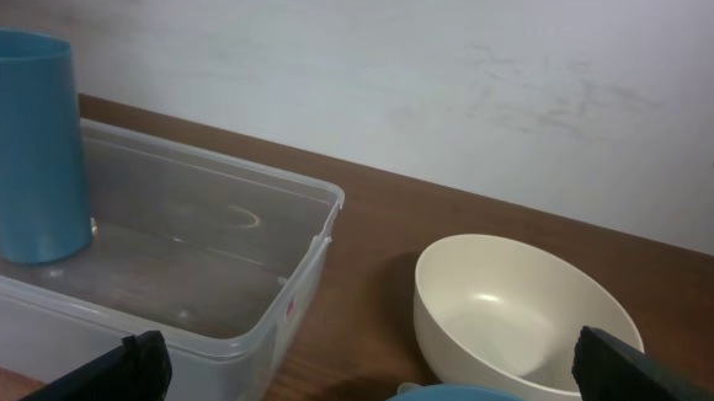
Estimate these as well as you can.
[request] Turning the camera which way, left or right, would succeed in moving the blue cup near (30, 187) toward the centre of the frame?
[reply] left
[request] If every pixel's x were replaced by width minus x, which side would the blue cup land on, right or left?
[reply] right
